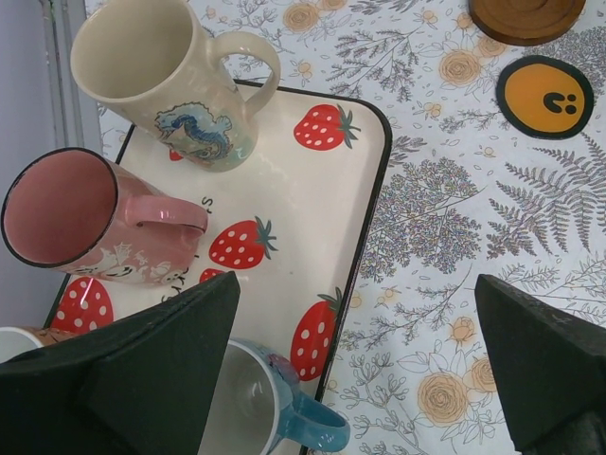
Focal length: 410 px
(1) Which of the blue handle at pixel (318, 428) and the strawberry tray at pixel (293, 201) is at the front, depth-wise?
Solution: The blue handle.
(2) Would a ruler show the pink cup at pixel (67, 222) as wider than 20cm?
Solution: No.
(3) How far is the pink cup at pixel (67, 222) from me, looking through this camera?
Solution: ~31.3cm.
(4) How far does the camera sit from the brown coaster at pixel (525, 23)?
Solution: ~39.1cm.
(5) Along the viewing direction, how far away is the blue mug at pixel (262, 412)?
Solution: ~32.7cm.
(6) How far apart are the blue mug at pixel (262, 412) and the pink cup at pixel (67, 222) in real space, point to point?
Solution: ~21.4cm.
